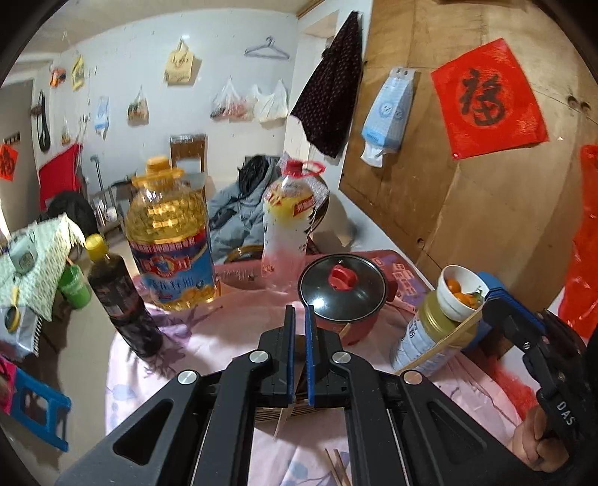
- Ignore everything else; how wide is the lid at (345, 287), in meters?
- To fit around the lid at (345, 287), the fingers should spread 0.171 m.
- Which is more close to camera, the dark sauce bottle or the lid at (345, 287)?
- Checking the dark sauce bottle against the lid at (345, 287), the one with less depth is the dark sauce bottle.
